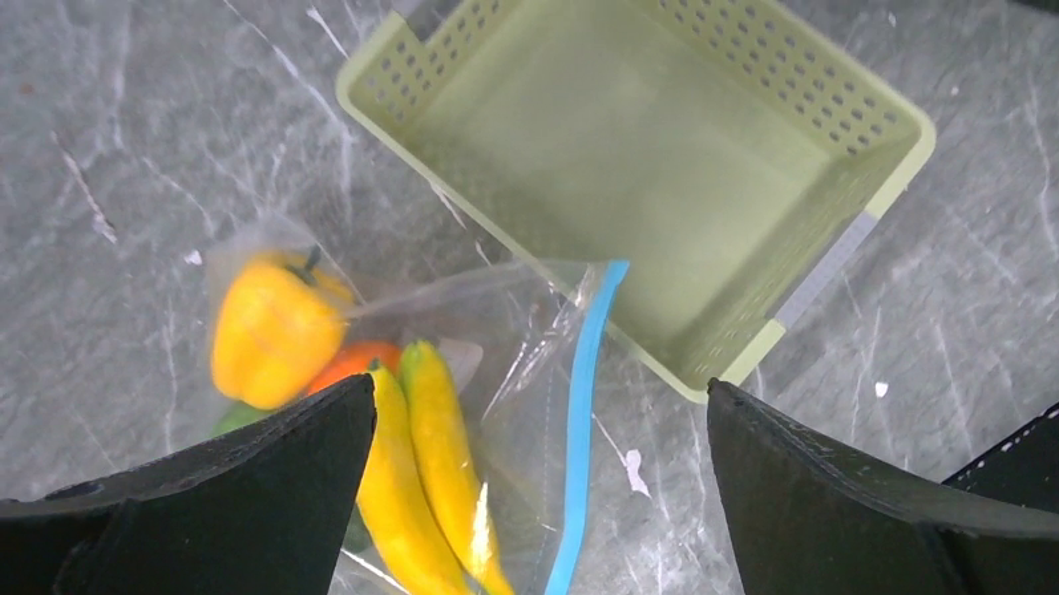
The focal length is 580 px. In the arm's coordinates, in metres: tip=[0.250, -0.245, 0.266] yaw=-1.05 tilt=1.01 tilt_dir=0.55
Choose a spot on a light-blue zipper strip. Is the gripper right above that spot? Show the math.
Light-blue zipper strip: at (585, 364)
Where the gripper would land: (566, 391)
Error right in the picture ≈ 0.012 m
Error up in the picture ≈ 0.014 m
Picture right, in the arm's axes = (cos(yaw), sin(yaw)) = (cos(-1.05), sin(-1.05)) = (0.498, -0.867)
Picture up, in the arm's axes = (-sin(yaw), cos(yaw)) = (0.867, 0.498)
Move = error right × picture right + error up × picture up = 0.012 × (0.498, -0.867) + 0.014 × (0.867, 0.498) = (0.018, -0.003) m
New position = tip + move = (0.250, -0.245) + (0.018, -0.003) = (0.268, -0.248) m
Length of the move = √(0.018² + (-0.003)²) = 0.018 m
Lined up (within 0.02 m)? 0.018 < 0.02, so yes
